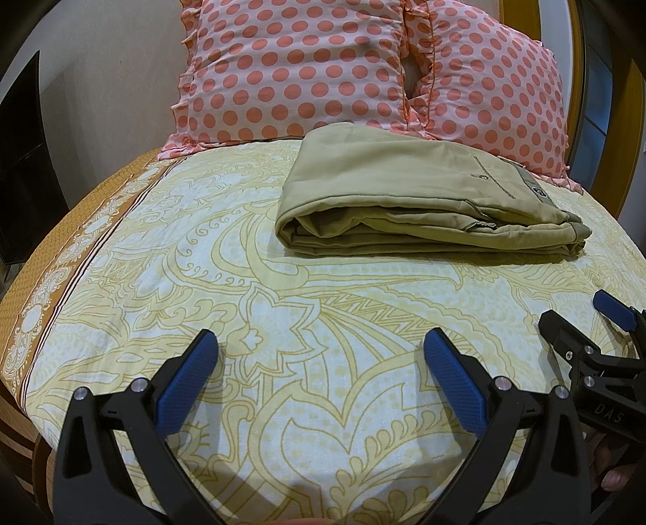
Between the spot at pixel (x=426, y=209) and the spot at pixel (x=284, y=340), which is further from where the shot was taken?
The spot at pixel (x=426, y=209).
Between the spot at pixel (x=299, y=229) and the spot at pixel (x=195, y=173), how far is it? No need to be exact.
About 22 cm.
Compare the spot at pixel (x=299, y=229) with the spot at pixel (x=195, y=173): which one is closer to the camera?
The spot at pixel (x=299, y=229).
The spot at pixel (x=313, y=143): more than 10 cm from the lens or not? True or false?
True.
